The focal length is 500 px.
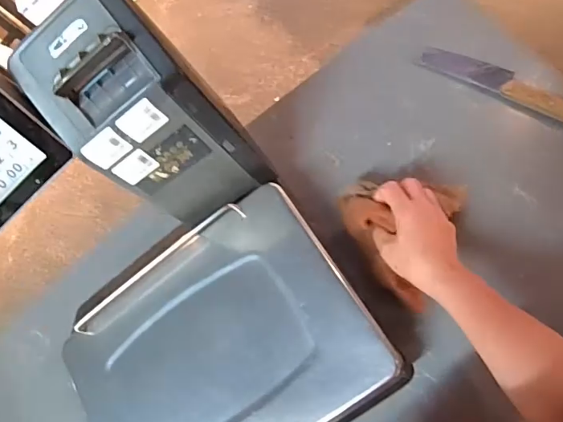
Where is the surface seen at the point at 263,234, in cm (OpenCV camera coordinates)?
(-2.0, 2.6, 54.9)

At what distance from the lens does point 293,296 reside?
0.506 meters

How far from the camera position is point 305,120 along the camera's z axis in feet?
2.276

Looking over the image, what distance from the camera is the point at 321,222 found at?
2.015 feet

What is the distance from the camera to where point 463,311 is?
41.7 cm

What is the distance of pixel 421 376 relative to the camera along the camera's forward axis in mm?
528

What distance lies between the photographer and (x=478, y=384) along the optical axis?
20.01 inches

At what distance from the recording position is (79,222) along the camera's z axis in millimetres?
1687

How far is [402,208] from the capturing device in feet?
1.638

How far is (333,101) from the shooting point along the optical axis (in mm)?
695

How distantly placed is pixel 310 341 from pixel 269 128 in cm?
33.3

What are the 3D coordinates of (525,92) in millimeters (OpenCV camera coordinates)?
(328, -161, 597)

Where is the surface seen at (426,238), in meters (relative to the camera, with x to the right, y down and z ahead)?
(0.143, 0.027, 0.474)
